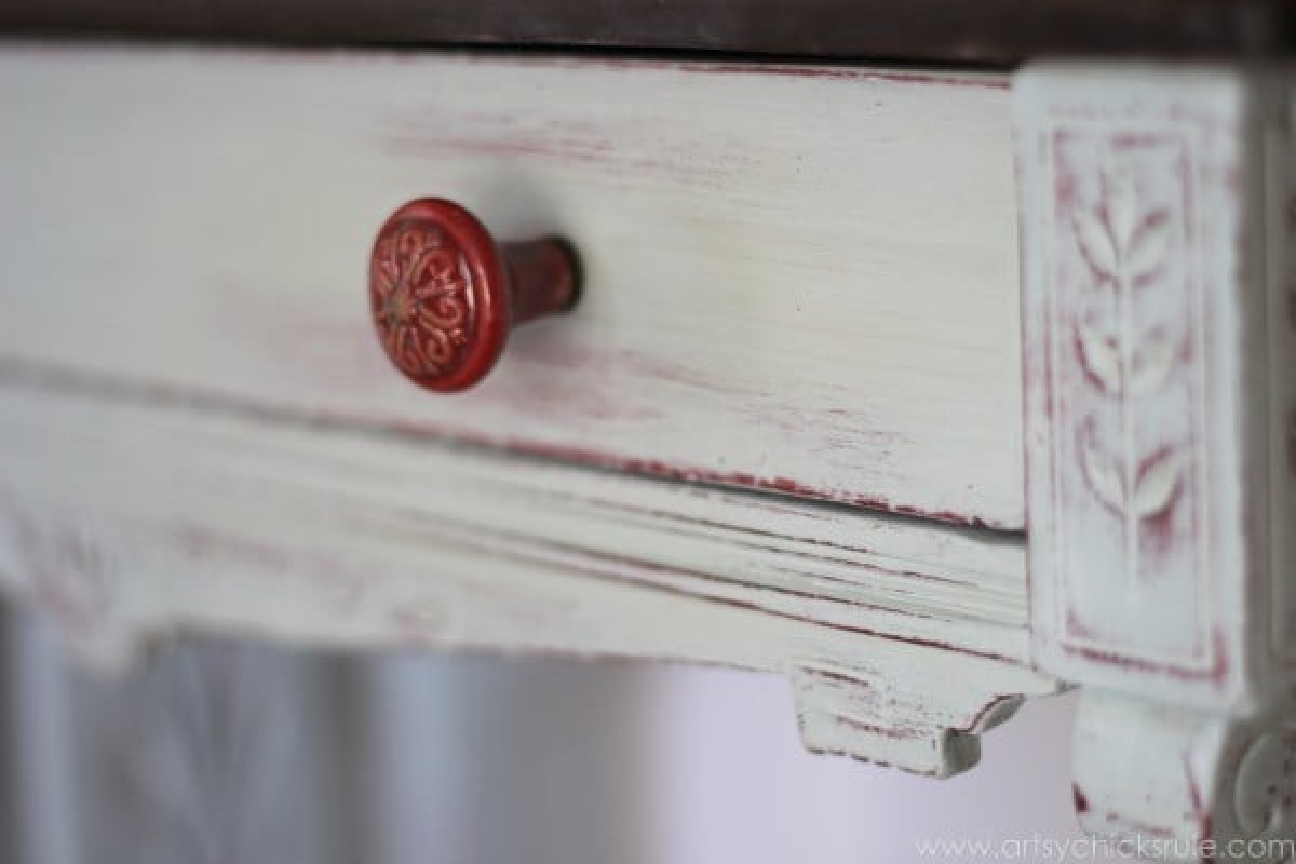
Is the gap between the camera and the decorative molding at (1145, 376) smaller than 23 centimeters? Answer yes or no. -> No
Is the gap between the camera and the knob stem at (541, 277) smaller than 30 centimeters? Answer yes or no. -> No
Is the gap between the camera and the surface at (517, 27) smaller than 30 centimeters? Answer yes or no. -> No
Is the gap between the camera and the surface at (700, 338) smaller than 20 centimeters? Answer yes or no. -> No
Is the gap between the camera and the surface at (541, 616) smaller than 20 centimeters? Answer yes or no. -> No
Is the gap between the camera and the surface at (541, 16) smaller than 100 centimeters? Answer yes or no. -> Yes
